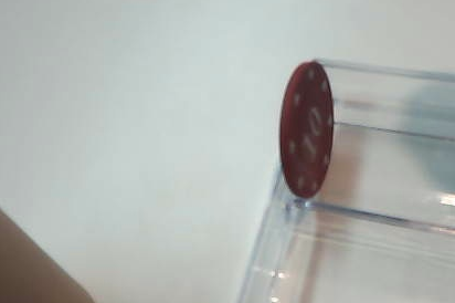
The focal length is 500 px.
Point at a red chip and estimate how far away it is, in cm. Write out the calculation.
Pixel: (308, 110)
Edge pixels: (306, 63), (306, 197)
Apparent size = 197 − 63 = 134 px
Actual size ≈ 3.7 cm
Depth = focal length × actual size ÷ apparent size = 500 × 3.7 ÷ 134 = 13.8 cm
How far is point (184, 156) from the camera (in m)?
0.17
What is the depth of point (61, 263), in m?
0.16
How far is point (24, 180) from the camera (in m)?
0.17
